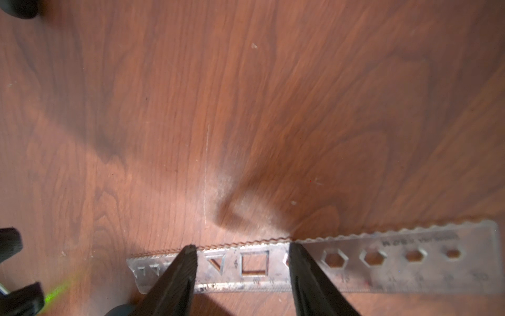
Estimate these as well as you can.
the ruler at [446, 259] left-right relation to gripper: Right.
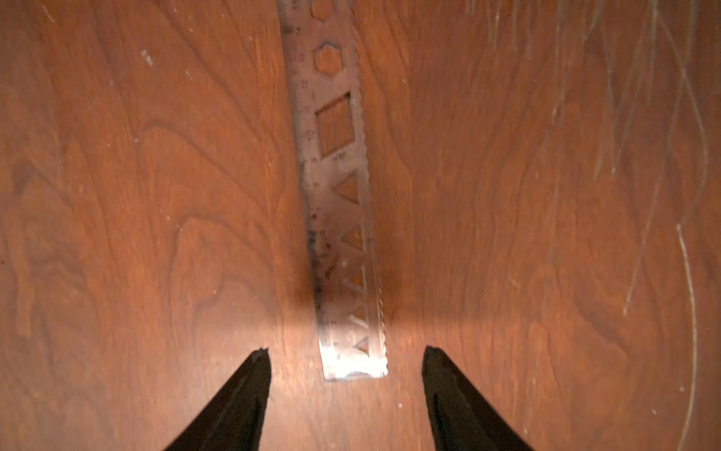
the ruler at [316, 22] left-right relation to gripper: Left.
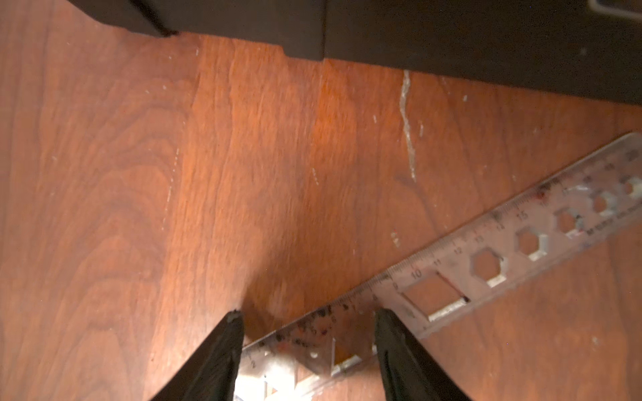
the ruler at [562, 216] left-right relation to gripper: Right.
